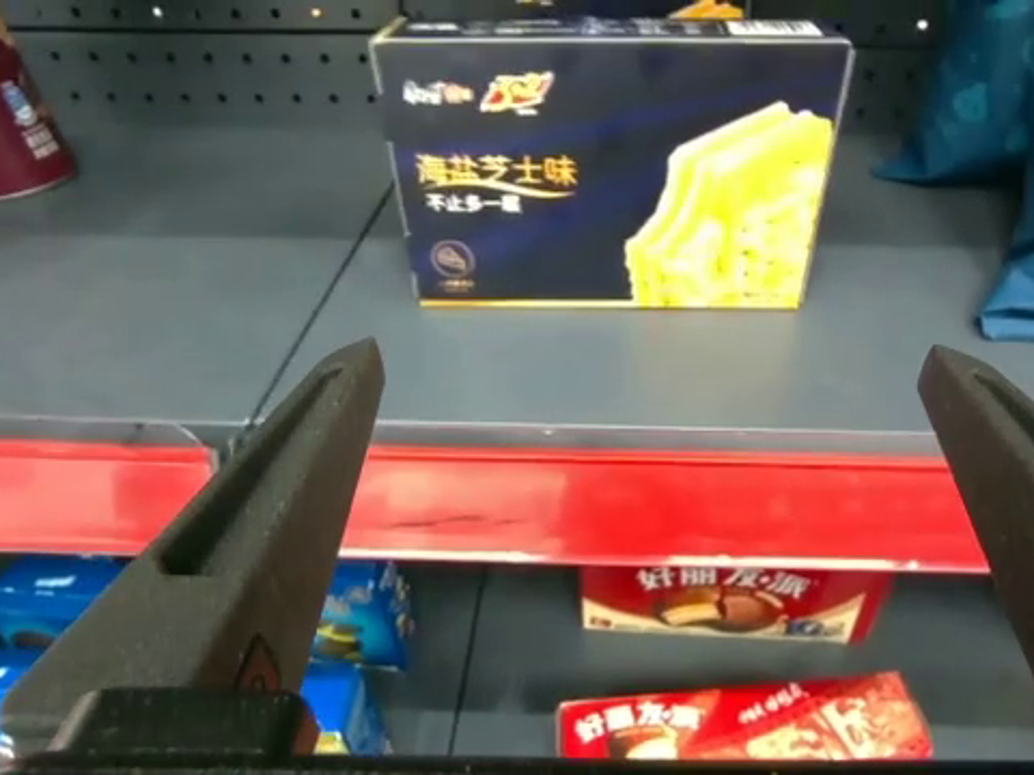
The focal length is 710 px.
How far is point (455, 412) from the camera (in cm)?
24.8
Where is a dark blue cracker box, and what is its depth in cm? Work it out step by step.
Location: (612, 143)
Edge pixels: (393, 162), (830, 162)
Size in the image = 830 − 393 = 437 px
True size ≈ 16.6 cm
Distance from the camera = focal length × true size / size in the image = 710 × 16.6 / 437 = 27.0 cm
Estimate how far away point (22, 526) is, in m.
0.255
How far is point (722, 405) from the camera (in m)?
0.252
